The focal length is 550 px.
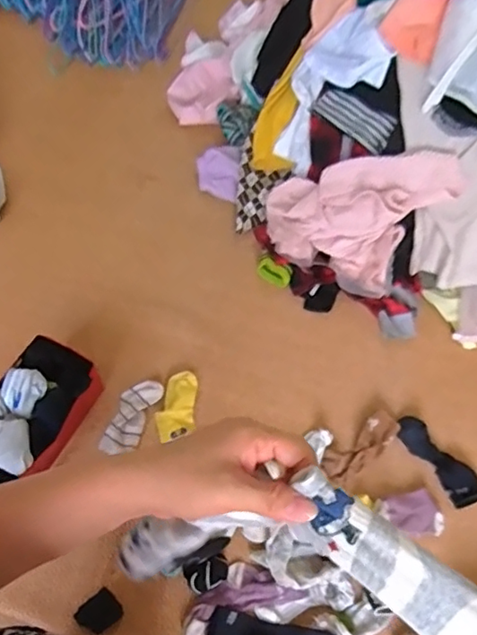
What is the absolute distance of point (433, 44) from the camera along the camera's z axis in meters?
1.07

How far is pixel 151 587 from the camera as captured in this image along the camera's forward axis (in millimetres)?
798

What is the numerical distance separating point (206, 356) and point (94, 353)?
0.22 m

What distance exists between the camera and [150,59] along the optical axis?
56.86 inches

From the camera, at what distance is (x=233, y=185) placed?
1.21m

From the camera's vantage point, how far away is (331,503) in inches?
12.87

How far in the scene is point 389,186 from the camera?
107.5cm

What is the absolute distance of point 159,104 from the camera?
4.477 ft

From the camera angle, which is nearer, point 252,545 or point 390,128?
point 252,545

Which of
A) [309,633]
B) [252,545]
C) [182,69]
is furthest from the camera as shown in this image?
[182,69]

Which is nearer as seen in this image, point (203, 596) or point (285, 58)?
point (203, 596)

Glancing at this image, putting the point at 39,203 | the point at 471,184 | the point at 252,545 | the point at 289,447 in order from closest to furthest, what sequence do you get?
the point at 289,447
the point at 252,545
the point at 471,184
the point at 39,203

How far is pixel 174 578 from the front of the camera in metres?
0.81

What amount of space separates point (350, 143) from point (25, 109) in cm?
73.0

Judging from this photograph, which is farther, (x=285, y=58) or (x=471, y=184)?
(x=285, y=58)

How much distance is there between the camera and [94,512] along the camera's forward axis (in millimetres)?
341

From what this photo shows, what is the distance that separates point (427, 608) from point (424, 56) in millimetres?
985

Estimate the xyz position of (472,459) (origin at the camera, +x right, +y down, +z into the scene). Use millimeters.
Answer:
(400, 252, 967)

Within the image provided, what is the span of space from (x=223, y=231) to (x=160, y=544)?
2.828 feet

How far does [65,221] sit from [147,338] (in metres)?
0.33

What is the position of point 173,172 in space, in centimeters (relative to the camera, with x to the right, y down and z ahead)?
(-14.6, -29.5, 126.2)

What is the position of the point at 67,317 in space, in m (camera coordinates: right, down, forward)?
(-0.341, 0.006, 1.088)

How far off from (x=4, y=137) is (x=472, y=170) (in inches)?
37.78
